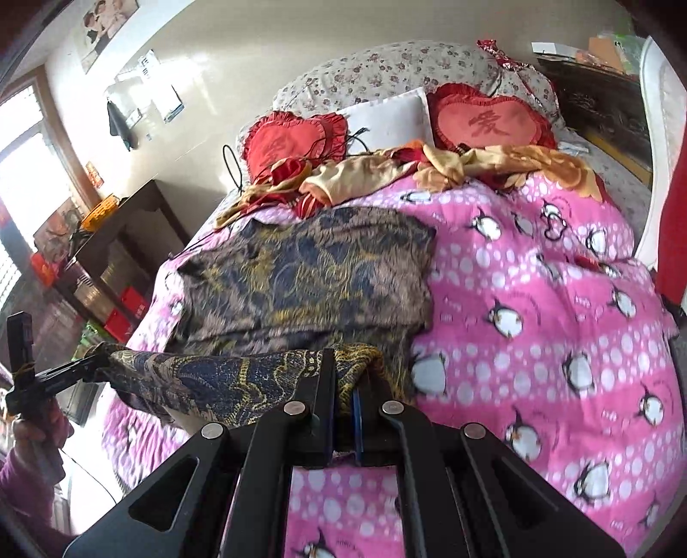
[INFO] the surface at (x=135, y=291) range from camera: 54 inches
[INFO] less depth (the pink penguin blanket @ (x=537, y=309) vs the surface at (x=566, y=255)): The pink penguin blanket @ (x=537, y=309)
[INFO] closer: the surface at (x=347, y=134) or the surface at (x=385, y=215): The surface at (x=385, y=215)
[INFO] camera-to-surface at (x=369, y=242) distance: 12 inches
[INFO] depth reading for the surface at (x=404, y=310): 10 inches
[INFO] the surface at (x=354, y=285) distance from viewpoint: 12 inches
